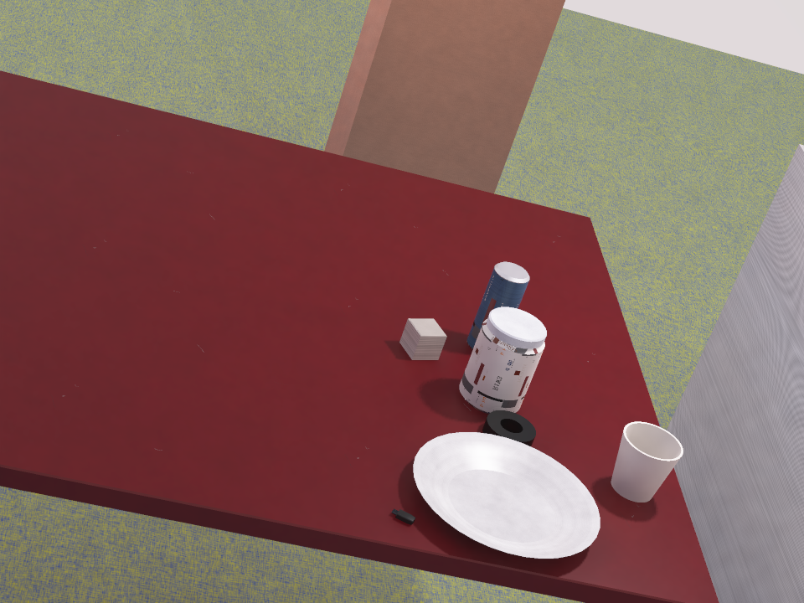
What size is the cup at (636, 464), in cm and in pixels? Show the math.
Physical span ≈ 10.7 cm
Endpoints: (618, 493), (662, 428)
Span in pixels = √((662 − 618)² + (493 − 428)²) = 78 px
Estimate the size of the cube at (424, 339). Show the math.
Physical span ≈ 6.5 cm
Endpoints: (400, 339), (445, 339)
Span in pixels = 445 − 400 = 45 px
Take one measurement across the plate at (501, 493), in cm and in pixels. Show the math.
Physical span ≈ 24.4 cm
Endpoints: (416, 455), (596, 535)
Span in pixels = √((596 − 416)² + (535 − 455)²) = 197 px
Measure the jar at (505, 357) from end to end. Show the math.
Physical span ≈ 14.8 cm
Endpoints: (484, 412), (523, 311)
Span in pixels = √((523 − 484)² + (412 − 311)²) = 108 px
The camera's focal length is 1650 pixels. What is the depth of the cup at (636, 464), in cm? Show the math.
Distance from the camera = focal length × physical span ÷ span in pixels = 1650 × 10.7 ÷ 78 = 226.3 cm
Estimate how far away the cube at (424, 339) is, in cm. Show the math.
Distance from the camera = focal length × physical span ÷ span in pixels = 1650 × 6.5 ÷ 45 = 238.3 cm
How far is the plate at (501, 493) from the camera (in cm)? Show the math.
Distance from the camera = focal length × physical span ÷ span in pixels = 1650 × 24.4 ÷ 197 = 204.4 cm
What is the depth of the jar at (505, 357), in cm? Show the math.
Distance from the camera = focal length × physical span ÷ span in pixels = 1650 × 14.8 ÷ 108 = 226.1 cm
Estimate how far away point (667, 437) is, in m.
2.189
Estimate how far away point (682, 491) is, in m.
3.024
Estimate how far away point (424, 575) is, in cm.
323.5
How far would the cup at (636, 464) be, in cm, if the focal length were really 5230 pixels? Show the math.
Distance from the camera = focal length × physical span ÷ span in pixels = 5230 × 10.7 ÷ 78 = 717.4 cm
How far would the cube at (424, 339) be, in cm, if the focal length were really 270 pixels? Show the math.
Distance from the camera = focal length × physical span ÷ span in pixels = 270 × 6.5 ÷ 45 = 39.0 cm
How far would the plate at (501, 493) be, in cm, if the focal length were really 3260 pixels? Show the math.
Distance from the camera = focal length × physical span ÷ span in pixels = 3260 × 24.4 ÷ 197 = 403.8 cm
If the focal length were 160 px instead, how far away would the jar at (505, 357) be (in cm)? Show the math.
Distance from the camera = focal length × physical span ÷ span in pixels = 160 × 14.8 ÷ 108 = 21.9 cm
